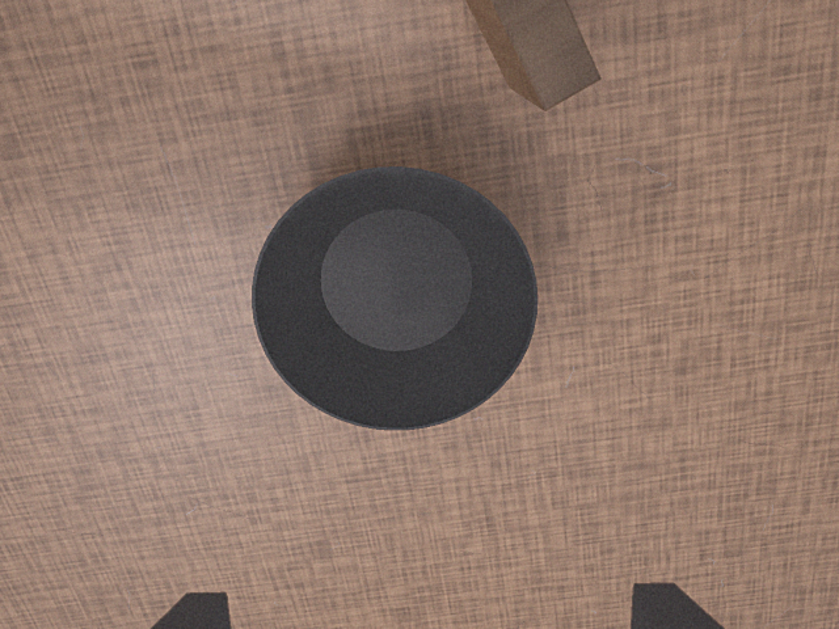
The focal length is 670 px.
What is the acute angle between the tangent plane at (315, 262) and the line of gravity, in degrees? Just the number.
44
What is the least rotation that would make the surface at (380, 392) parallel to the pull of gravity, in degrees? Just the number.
38
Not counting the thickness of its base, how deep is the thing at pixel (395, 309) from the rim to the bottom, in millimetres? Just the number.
30
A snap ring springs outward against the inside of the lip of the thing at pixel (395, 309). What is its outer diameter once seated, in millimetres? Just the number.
112
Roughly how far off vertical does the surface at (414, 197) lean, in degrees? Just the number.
41
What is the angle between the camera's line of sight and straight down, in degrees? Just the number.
24
